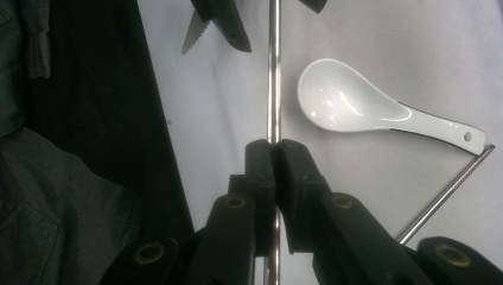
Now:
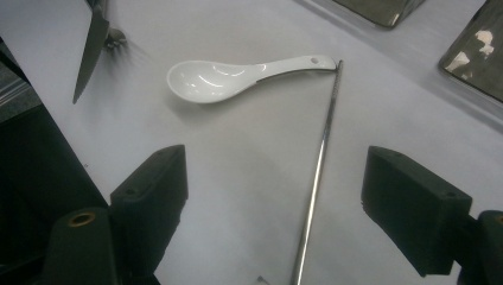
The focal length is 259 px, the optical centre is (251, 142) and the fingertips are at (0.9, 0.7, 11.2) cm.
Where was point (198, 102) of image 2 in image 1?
[313, 122]
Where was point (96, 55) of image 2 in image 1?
out of view
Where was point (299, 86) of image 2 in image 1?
[427, 150]
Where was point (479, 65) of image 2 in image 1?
out of view
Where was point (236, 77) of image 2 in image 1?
[369, 107]
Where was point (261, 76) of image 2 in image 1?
[398, 126]
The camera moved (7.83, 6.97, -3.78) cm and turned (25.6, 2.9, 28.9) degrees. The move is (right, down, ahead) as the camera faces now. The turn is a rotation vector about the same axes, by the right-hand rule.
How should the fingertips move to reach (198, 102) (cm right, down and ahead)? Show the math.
In image 1: (313, 122)
Lens distortion: small
Without the rotation = (313, 122) rotated by (-25.6, -2.9, -28.9) degrees = (314, 210)
Disparity in x = 314 - 198 = 116 px
Pixels from centre = 314 - 251 = 63 px
Depth = (focal length · move right - pixels from centre · move ahead) / disparity = (259 · 7.83 - 63 · (-3.78)) / 116 = (2027.97 - (-238.14)) / 116 = 2266.11 / 116 = 19.5 cm
Right of the camera = (x - centre x) · depth / focal length = (198 - 251) · 19.5 / 259 = -4.0 cm
Down from the camera = (y - centre y) · depth / focal length = (102 - 142) · 19.5 / 259 = -3.0 cm
From the fingertips = (right, down, depth) - fingertips = (-4.0, -3.0, 19.5) - (0.9, 0.7, 11.2) = (-4.9, -3.7, 8.3) cm
Between the fingers? no
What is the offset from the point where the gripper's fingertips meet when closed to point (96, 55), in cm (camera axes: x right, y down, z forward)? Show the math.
In image 1: out of view, so can't triangulate
Estimated depth ≈ 21.1 cm
Right of the camera = (x - centre x) · depth / focal length = (96 - 251) · 21.1 / 259 = -12.6 cm
Down from the camera = (y - centre y) · depth / focal length = (55 - 142) · 21.1 / 259 = -7.1 cm
From the fingertips = (right, down, depth) - fingertips = (-12.6, -7.1, 21.1) - (0.9, 0.7, 11.2) = (-13.5, -7.8, 9.9) cm
Between the fingers? no
